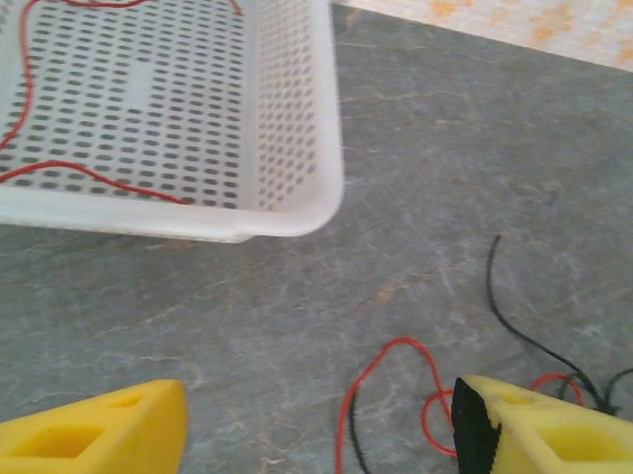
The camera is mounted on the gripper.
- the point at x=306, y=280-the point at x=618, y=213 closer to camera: The point at x=306, y=280
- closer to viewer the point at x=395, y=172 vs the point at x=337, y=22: The point at x=395, y=172
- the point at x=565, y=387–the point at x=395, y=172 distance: 23.3 cm
